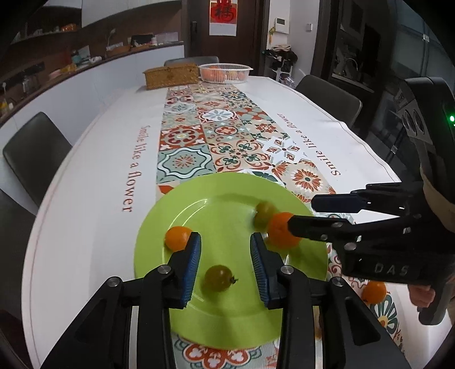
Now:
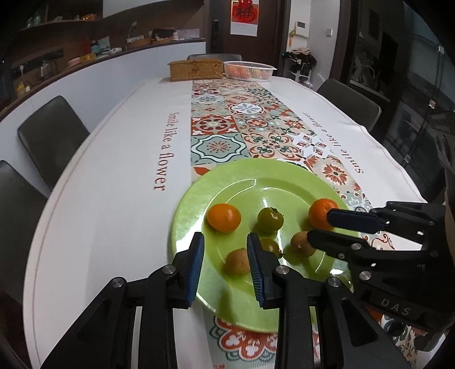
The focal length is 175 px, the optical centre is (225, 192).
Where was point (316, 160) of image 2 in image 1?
[286, 167]
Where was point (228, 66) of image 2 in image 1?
[203, 70]
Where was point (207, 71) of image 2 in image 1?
[182, 76]
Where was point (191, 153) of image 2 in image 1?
[157, 170]
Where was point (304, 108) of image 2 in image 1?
[280, 108]
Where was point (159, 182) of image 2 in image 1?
[127, 204]
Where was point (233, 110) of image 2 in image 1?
[203, 118]
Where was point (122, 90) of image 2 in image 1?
[103, 99]
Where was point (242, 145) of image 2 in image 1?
[207, 158]
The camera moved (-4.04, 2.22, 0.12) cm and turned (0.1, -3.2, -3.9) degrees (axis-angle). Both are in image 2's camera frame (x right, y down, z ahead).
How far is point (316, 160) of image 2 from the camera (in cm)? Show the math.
Same point in image 1: (286, 167)
Lens distortion: too large to triangulate
Depth by eye ~ 29.0 cm
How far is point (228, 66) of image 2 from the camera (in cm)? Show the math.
Same point in image 1: (203, 70)
Lens distortion: too large to triangulate
Depth by eye ~ 68.0 cm
